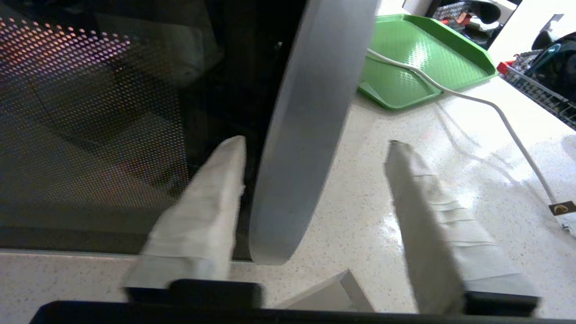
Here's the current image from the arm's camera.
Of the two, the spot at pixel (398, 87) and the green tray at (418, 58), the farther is the green tray at (418, 58).
